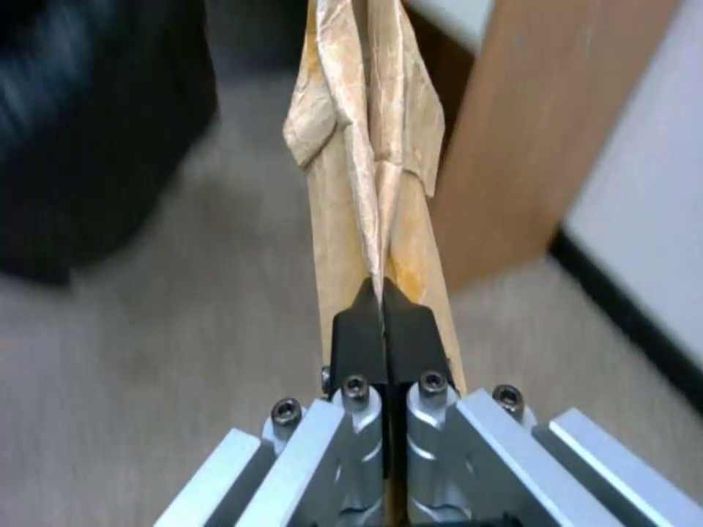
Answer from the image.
Operator: Check which of the point at (644, 349) and the point at (305, 345) is farther from the camera.
1: the point at (305, 345) 2: the point at (644, 349)
Robot: 2: the point at (644, 349)
Operator: Please give distance of the point at (305, 345) from the point at (192, 272).
1: 0.056 metres 2: 0.099 metres 3: 0.176 metres 4: 0.031 metres
Robot: 3: 0.176 metres
Operator: Give the 3D distance separating the point at (259, 189) and the point at (644, 349).
1: 0.643 metres 2: 1.048 metres 3: 0.395 metres
Robot: 1: 0.643 metres
Operator: How far would I have to move to get from the point at (532, 39) to the point at (639, 134) in a straight line?
1: 0.437 metres 2: 0.686 metres 3: 0.279 metres
Robot: 3: 0.279 metres
Operator: hey which is further back, the point at (259, 189) or the point at (532, 39)
1: the point at (532, 39) 2: the point at (259, 189)
Robot: 2: the point at (259, 189)
Operator: Find the depth of the point at (192, 272).
1: 0.491 metres 2: 0.226 metres
Robot: 1: 0.491 metres
